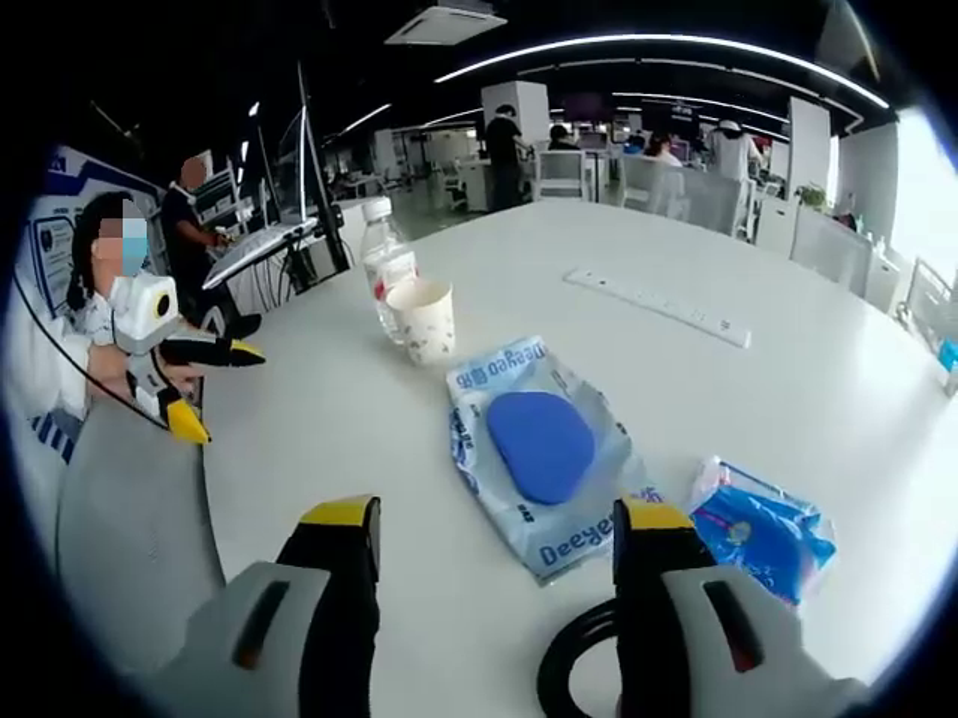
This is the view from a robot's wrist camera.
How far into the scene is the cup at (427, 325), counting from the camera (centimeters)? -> 29.7
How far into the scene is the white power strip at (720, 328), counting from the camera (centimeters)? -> 34.1
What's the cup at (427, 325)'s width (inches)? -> 2.2
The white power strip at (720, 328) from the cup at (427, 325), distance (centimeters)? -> 37.0
